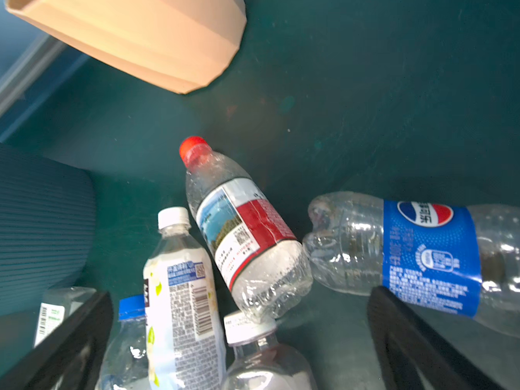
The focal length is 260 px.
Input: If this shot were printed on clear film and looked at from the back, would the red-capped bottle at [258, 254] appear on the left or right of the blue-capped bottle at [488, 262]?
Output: right
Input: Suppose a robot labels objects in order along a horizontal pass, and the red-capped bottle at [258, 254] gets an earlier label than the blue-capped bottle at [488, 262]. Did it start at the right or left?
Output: left
